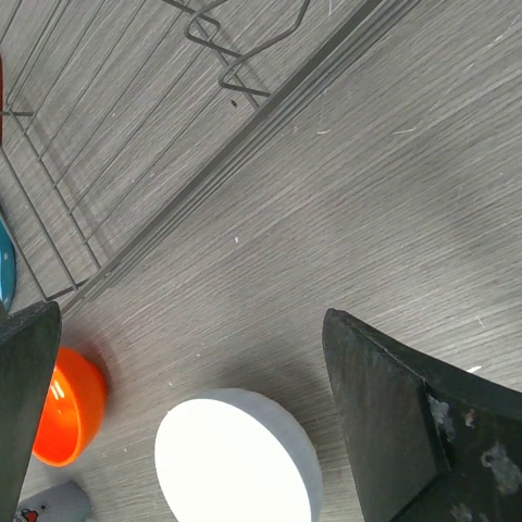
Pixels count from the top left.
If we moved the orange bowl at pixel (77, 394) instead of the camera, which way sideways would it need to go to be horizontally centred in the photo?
right
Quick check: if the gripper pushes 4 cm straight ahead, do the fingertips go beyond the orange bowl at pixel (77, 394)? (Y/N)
N
